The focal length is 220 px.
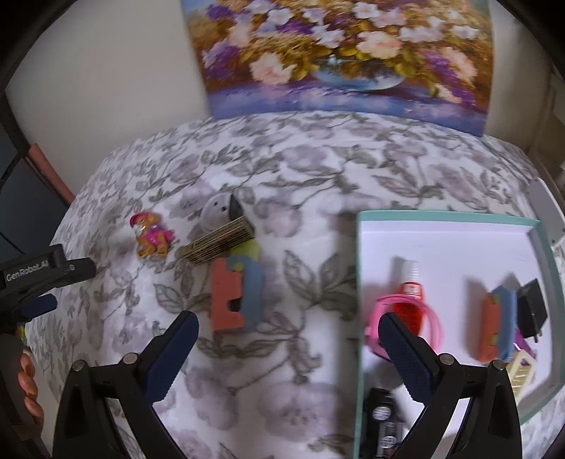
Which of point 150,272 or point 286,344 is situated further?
point 150,272

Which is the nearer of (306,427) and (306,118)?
(306,427)

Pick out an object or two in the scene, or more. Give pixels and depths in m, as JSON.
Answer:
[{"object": "teal-rimmed tray", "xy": [448, 215], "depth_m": 0.172}]

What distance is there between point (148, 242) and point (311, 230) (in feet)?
0.629

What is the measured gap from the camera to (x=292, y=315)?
0.594 feet

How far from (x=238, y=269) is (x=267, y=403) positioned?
12.1 cm

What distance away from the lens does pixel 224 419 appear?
140mm

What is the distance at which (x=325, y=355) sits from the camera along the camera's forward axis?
160mm

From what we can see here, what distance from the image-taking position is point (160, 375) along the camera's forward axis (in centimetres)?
6.3

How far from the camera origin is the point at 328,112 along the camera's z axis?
0.345 metres

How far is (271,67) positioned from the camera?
0.299 m

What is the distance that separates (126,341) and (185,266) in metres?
0.123

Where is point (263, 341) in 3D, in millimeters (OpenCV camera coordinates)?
(-19, 79, 174)

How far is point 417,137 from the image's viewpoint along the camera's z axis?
0.277 meters

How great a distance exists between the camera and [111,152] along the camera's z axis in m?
0.526

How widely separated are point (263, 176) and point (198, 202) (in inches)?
3.73

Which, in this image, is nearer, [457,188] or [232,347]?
[232,347]

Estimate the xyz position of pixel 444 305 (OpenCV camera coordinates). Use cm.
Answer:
(14.4, 5.2, 15.4)
